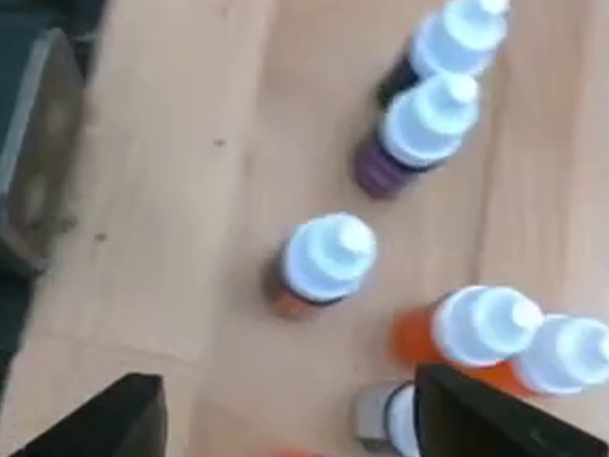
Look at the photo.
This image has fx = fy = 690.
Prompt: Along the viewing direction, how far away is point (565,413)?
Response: Depth: 18.8 centimetres.

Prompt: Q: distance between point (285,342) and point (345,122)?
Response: Straight line: 6.2 centimetres.

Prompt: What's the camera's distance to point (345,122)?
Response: Point (345,122) sits about 19.4 centimetres away.

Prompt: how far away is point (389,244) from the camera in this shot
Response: About 18.8 centimetres.

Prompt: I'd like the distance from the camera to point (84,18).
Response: It's roughly 18.3 centimetres from the lens.

